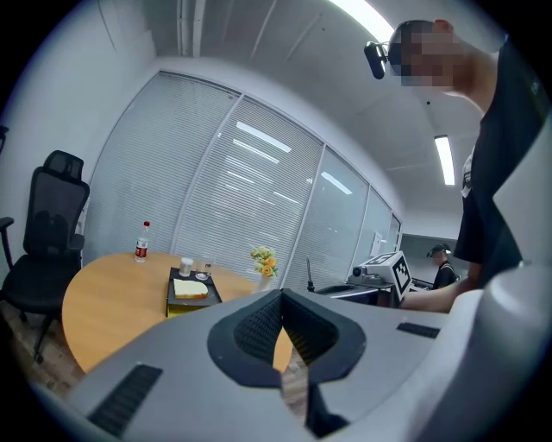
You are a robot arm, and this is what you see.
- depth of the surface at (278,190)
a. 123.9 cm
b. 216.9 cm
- a
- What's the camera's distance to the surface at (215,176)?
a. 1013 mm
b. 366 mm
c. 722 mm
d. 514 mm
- a
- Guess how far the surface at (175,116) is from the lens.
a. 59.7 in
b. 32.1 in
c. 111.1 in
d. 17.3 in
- b
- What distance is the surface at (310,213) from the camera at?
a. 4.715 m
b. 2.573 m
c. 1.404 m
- c
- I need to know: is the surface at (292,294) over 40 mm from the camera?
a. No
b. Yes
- b
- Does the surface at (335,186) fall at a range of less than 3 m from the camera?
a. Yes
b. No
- a
